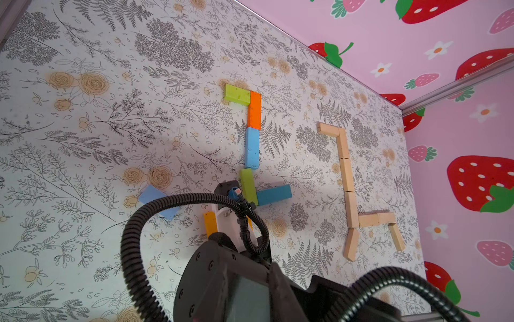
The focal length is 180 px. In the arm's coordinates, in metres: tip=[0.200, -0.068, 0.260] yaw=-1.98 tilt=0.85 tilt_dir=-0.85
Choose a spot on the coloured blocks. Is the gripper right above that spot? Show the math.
Coloured blocks: at (252, 147)
Spot straight below the gripper: (187, 236)
Error right in the picture ≈ 0.115 m
Error up in the picture ≈ 0.164 m
Picture right, in the arm's axes = (cos(yaw), sin(yaw)) = (cos(-1.98), sin(-1.98)) = (-0.398, -0.917)
Picture up, in the arm's axes = (-sin(yaw), cos(yaw)) = (0.917, -0.398)
Move = error right × picture right + error up × picture up = 0.115 × (-0.398, -0.917) + 0.164 × (0.917, -0.398) = (0.105, -0.171) m
Goal = tip + move = (0.200, -0.068) + (0.105, -0.171) = (0.305, -0.239) m
Distance to move = √(0.105² + (-0.171)²) = 0.201 m
Lined up (within 0.02 m)? 0.201 ≥ 0.02, so no
